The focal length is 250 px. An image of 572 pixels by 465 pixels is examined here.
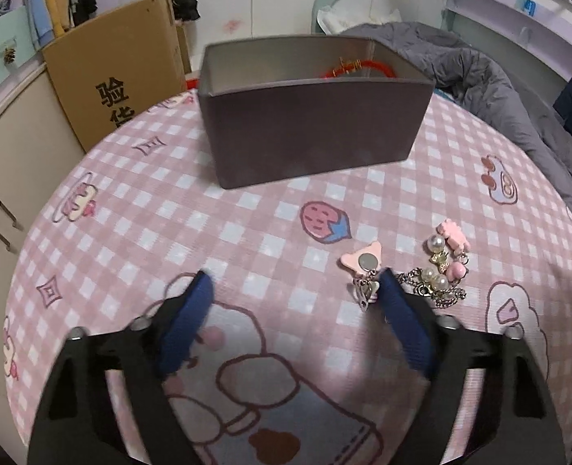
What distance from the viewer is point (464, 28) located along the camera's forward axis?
3.476ft

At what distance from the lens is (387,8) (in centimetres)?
107.9

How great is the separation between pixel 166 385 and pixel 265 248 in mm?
91

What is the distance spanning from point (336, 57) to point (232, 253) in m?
0.18

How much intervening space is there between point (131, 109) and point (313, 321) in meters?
0.90

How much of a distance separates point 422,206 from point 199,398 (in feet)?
0.56

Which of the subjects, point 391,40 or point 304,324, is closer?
point 304,324

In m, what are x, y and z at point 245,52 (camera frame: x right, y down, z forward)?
(-0.033, -0.138, 0.158)

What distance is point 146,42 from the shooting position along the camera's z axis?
50.2 cm

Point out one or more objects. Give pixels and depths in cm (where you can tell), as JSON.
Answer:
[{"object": "grey box", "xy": [314, 118], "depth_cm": 12.5}, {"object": "red cord bracelet", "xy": [359, 67]}]

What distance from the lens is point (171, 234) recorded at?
0.458ft

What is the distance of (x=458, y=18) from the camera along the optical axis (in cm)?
105.5

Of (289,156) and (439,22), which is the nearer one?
(289,156)

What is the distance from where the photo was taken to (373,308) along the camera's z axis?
117 mm

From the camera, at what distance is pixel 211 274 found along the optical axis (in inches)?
5.04

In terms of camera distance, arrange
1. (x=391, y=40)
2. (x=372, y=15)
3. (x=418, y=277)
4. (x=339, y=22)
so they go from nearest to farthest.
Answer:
1. (x=418, y=277)
2. (x=391, y=40)
3. (x=339, y=22)
4. (x=372, y=15)

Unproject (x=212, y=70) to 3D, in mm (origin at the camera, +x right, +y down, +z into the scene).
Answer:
(-58, -121, 158)

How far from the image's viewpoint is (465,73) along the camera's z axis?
679 mm
